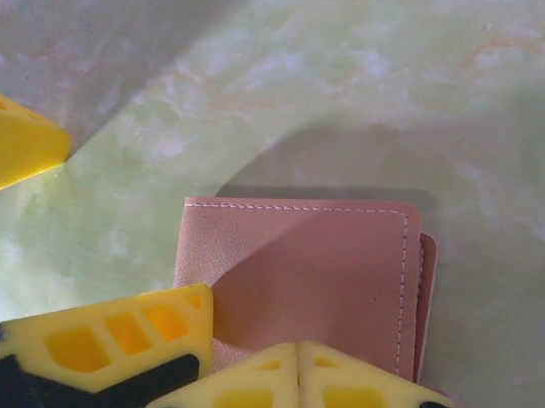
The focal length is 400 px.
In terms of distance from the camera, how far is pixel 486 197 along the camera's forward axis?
0.343 feet

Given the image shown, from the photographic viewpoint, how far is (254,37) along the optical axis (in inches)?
5.57

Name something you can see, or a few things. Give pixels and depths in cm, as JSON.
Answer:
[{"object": "card holder", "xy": [307, 278], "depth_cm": 11.1}]

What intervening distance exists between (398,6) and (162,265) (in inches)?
4.64

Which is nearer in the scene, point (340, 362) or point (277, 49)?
point (340, 362)

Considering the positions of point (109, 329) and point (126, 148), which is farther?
point (126, 148)

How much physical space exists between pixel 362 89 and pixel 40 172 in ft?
0.444

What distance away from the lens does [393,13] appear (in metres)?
0.122

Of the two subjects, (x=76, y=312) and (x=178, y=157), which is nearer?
(x=76, y=312)

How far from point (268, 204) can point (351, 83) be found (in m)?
0.047

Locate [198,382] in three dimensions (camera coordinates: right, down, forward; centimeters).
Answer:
(-1.4, 3.3, 7.3)

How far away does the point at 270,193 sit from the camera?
0.429 feet

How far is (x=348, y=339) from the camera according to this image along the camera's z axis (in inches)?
4.16

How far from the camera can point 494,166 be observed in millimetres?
105

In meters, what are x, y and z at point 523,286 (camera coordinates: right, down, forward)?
(0.065, 0.021, 0.098)

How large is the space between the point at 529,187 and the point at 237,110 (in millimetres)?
94

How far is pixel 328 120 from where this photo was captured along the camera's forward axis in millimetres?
126

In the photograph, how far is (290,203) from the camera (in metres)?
0.116
